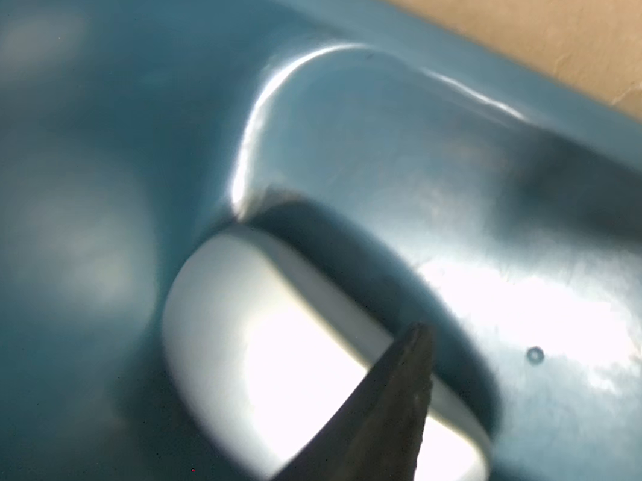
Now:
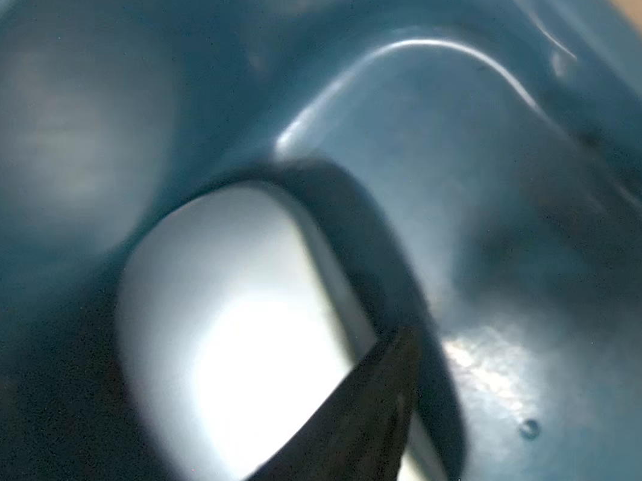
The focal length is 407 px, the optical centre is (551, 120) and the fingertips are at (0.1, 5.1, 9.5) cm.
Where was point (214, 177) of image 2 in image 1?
[197, 236]
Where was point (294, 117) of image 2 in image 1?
[236, 163]
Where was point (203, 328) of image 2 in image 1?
[237, 357]
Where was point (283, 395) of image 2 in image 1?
[310, 388]
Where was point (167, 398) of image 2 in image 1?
[225, 413]
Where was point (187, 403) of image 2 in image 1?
[240, 414]
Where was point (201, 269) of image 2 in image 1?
[217, 312]
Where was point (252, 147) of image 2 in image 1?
[215, 201]
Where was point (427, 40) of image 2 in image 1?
[315, 52]
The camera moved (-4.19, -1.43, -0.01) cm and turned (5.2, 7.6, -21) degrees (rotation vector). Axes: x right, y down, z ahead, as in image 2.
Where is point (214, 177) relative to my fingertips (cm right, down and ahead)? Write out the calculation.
Match in image 1: (197, 236)
Lens distortion: small
Without the rotation = (197, 236) rotated by (-5.2, -7.6, 21) degrees = (52, 127)
Shift in x = 52 - 214 = -162 px
Pixels from centre = 52 - 551 = -499 px
Depth = (focal length × move right - pixels from centre × move ahead) / shift = (407 × (-4.19) - (-499) × (-0.01)) / (-162) = (-1705.33 - 4.99) / (-162) = -1710.32 / (-162) = 10.6 cm
Right of the camera = (x - centre x) × depth / focal length = (214 - 551) × 10.6 / 407 = -8.8 cm
Down from the camera = (y - centre y) × depth / focal length = (177 - 120) × 10.6 / 407 = 1.5 cm
Offset = (right, down, depth) - fingertips = (-8.8, 1.5, 10.6) - (0.1, 5.1, 9.5) = (-8.9, -3.6, 1.1) cm
Between the fingers? no
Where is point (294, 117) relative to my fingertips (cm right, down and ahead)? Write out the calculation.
Match in image 1: (236, 163)
Lens distortion: small
Without the rotation = (236, 163) rotated by (-5.2, -7.6, 21) degrees = (139, 66)
Shift in x = 139 - 294 = -155 px
Pixels from centre = 139 - 551 = -412 px
Depth = (focal length × move right - pixels from centre × move ahead) / shift = (407 × (-4.19) - (-412) × (-0.01)) / (-155) = (-1705.33 - 4.12) / (-155) = -1709.45 / (-155) = 11.0 cm
Right of the camera = (x - centre x) × depth / focal length = (294 - 551) × 11.0 / 407 = -6.9 cm
Down from the camera = (y - centre y) × depth / focal length = (117 - 120) × 11.0 / 407 = -0.1 cm
Offset = (right, down, depth) - fingertips = (-6.9, -0.1, 11.0) - (0.1, 5.1, 9.5) = (-7.0, -5.2, 1.5) cm
Between the fingers? no
